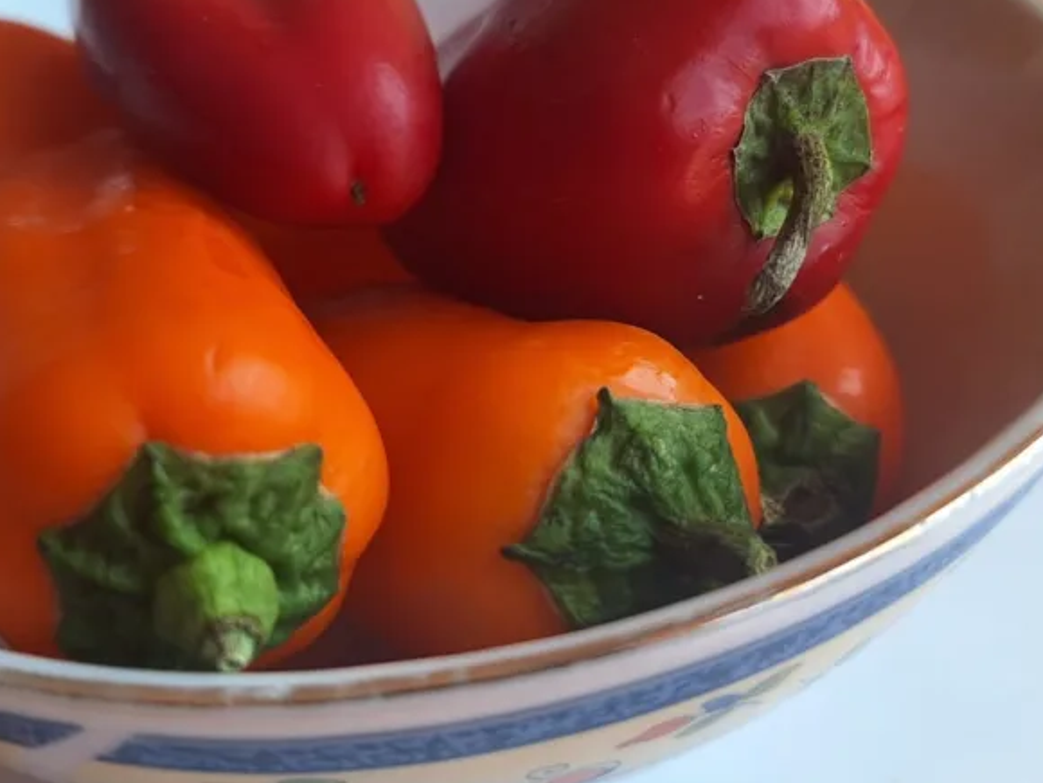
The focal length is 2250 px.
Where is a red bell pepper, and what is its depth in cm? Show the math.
Location: (664, 132)
Opposite edges: (398, 252), (885, 31)
Span in the image = sqrt((885 - 398)^2 + (252 - 31)^2) = 535 px
Actual span: about 5.8 cm
Distance = focal length * actual span / span in the image = 2250 * 5.8 / 535 = 24.4 cm
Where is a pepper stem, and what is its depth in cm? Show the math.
Location: (795, 225)
Opposite edges: (759, 315), (824, 139)
Span in the image = sqrt((824 - 759)^2 + (315 - 139)^2) = 188 px
Actual span: about 2.0 cm
Distance = focal length * actual span / span in the image = 2250 * 2.0 / 188 = 23.9 cm
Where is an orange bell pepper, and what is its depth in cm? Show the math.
Location: (142, 429)
Opposite edges: (27, 162), (241, 665)
Span in the image = sqrt((241 - 27)^2 + (665 - 162)^2) = 547 px
Actual span: about 5.2 cm
Distance = focal length * actual span / span in the image = 2250 * 5.2 / 547 = 21.4 cm
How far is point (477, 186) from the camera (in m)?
0.248
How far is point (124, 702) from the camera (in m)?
0.192
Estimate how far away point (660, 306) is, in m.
0.247
